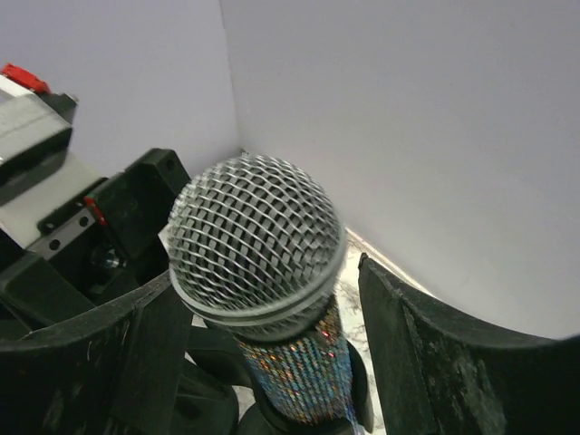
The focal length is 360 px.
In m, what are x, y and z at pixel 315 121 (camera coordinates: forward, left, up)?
(0.553, -0.036, 0.151)

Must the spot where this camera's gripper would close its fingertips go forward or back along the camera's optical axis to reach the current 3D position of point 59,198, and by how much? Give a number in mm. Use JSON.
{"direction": "forward", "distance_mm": 43}

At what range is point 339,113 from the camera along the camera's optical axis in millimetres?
505

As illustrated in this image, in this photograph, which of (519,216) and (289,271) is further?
(519,216)

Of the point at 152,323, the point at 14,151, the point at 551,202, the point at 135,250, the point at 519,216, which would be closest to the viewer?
the point at 152,323

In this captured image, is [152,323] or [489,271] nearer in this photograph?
[152,323]

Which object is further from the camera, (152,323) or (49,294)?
(49,294)

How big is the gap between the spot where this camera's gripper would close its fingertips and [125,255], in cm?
12.1

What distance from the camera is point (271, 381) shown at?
123mm

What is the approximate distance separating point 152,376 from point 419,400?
0.07m

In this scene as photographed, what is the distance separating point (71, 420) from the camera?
2.51 inches

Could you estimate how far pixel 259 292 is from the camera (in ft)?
0.29

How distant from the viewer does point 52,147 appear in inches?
6.65

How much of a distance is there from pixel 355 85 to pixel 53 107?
1.204ft

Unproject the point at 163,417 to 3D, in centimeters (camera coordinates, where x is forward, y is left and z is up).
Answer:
(10.3, 3.8, -5.8)

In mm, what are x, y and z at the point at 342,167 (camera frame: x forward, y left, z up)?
(564, -79, 83)

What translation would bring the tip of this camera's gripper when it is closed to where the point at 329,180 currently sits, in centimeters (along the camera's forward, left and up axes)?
(46.0, -6.9, 8.6)

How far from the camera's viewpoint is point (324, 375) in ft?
0.41

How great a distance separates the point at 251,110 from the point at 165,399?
629 mm

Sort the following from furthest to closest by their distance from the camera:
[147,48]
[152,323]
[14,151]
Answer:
[147,48] → [14,151] → [152,323]

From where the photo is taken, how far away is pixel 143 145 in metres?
0.62

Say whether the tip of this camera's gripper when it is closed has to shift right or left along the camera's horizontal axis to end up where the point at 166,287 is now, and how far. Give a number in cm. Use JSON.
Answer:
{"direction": "left", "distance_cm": 3.3}

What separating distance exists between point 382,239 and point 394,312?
506 millimetres

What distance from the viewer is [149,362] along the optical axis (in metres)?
0.09

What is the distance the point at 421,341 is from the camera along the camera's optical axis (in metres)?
0.07

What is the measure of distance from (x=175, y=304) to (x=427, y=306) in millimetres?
75

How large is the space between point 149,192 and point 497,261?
0.40 meters
